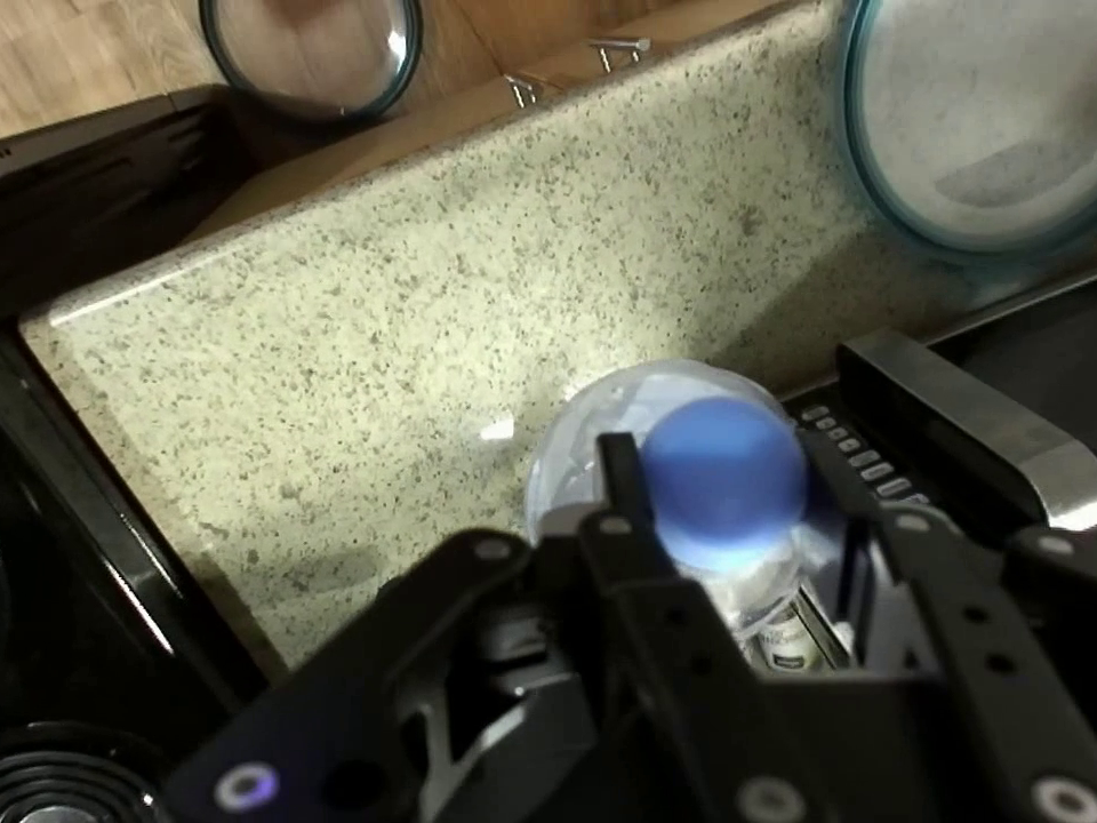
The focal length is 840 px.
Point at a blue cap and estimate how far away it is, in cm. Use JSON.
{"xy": [723, 458], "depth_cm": 16.1}
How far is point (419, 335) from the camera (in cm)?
54.3
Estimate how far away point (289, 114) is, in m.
1.23
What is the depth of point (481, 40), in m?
1.24
